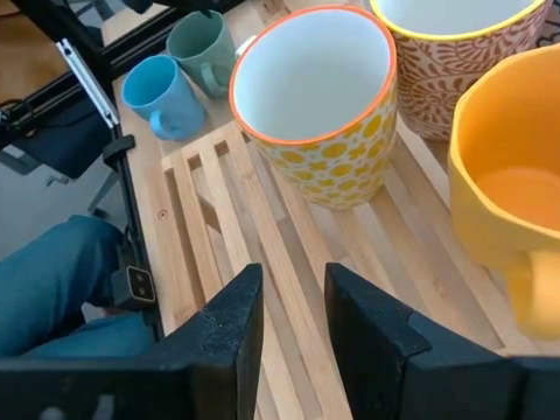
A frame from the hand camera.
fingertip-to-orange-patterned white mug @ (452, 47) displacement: Right by 8 cm / up by 7 cm / forward by 9 cm.
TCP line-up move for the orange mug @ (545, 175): Right by 15 cm / up by 0 cm.
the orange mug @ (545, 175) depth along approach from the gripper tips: 11 cm.
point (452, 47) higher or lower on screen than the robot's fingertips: Higher.
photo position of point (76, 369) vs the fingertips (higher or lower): Lower.
